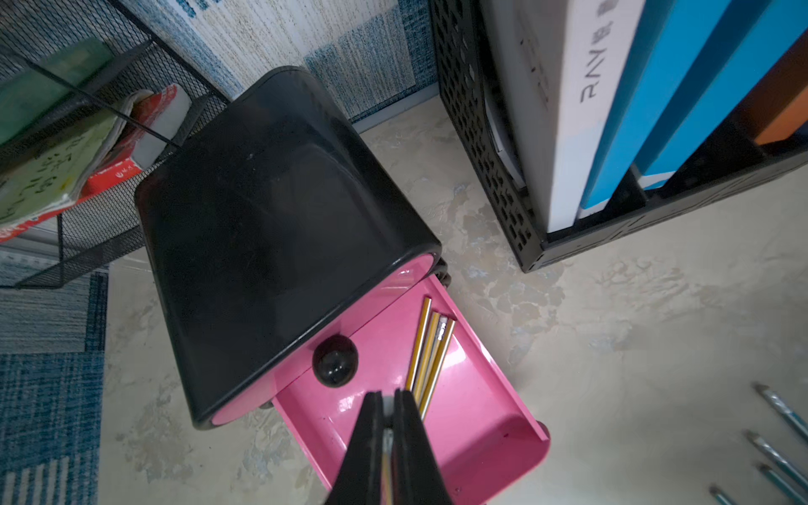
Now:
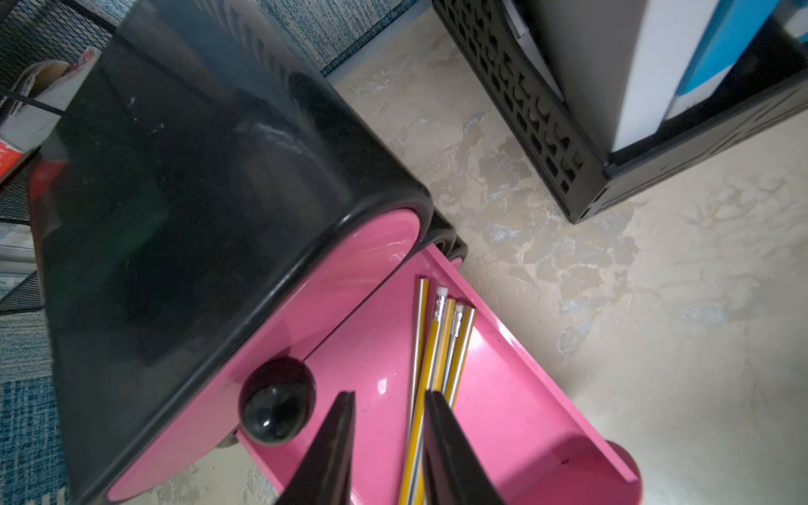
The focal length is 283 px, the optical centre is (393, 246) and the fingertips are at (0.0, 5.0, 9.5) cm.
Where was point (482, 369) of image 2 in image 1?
[455, 366]
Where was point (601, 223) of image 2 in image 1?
[542, 275]
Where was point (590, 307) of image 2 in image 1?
[531, 333]
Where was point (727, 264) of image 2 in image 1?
[616, 313]
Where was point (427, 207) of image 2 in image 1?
[439, 254]
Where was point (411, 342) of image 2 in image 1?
[410, 341]
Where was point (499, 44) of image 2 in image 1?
[486, 148]
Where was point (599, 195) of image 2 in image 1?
[539, 258]
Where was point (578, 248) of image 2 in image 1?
[526, 290]
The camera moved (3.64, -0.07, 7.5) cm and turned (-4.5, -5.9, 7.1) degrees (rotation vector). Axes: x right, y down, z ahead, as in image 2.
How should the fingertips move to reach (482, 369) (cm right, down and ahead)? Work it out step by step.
Match in image 1: (455, 366)
Lens distortion: small, but non-square pixels can throw off triangulation
Estimated depth ≈ 17.9 cm
Right of the camera ≈ 5.6 cm
Down from the camera ≈ 7.3 cm
Offset = (right, down, depth) − fingertips = (5.6, 7.3, 17.9) − (0.0, 5.0, 9.5) = (5.6, 2.3, 8.4) cm
Would the fingertips close on that exact spot? no
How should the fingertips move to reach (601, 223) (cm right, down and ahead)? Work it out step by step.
Match in image 1: (542, 275)
Lens distortion: small
Without the rotation = (542, 275) rotated by (4.5, 5.9, -7.1) degrees = (582, 232)
Shift in x = 582 − 601 = -19 px
Pixels from centre = 582 − 393 = 189 px
Depth = (focal length × move right − pixels from centre × move ahead) / shift = (283 × 3.64 − 189 × 7.5) / (-19) = (1030.12 − 1417.5) / (-19) = -387.38 / (-19) = 20.4 cm
Right of the camera = (x − centre x) × depth / focal length = (601 − 393) × 20.4 / 283 = 15.0 cm
Down from the camera = (y − centre y) × depth / focal length = (223 − 246) × 20.4 / 283 = -1.7 cm
Offset = (right, down, depth) − fingertips = (15.0, -1.7, 20.4) − (0.0, 5.0, 9.5) = (15.0, -6.7, 10.9) cm
Would the fingertips close on that exact spot? no
